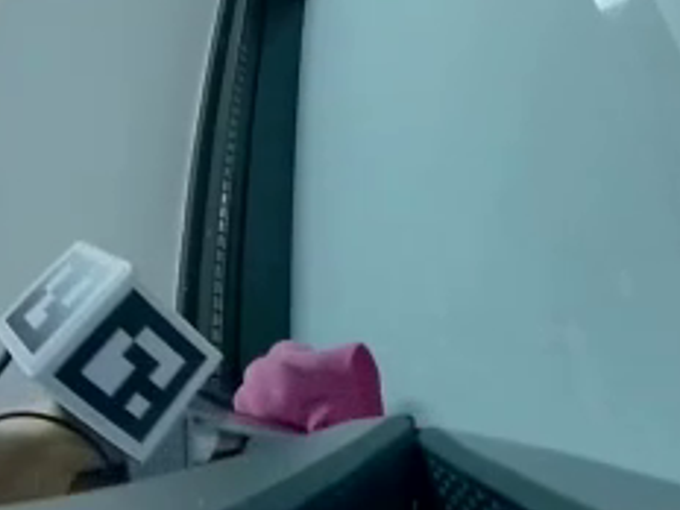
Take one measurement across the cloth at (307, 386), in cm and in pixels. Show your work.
True span ~ 9.9 cm
Endpoints: (238, 386), (382, 386)
Span in pixels = 382 - 238 = 144 px
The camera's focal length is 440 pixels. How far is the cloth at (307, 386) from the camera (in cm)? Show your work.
Distance = focal length * true span / span in pixels = 440 * 9.9 / 144 = 30.2 cm
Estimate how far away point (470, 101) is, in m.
0.32
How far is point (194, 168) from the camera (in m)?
0.47
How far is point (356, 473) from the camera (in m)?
0.08
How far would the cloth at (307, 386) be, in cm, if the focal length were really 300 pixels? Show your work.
Distance = focal length * true span / span in pixels = 300 * 9.9 / 144 = 20.6 cm
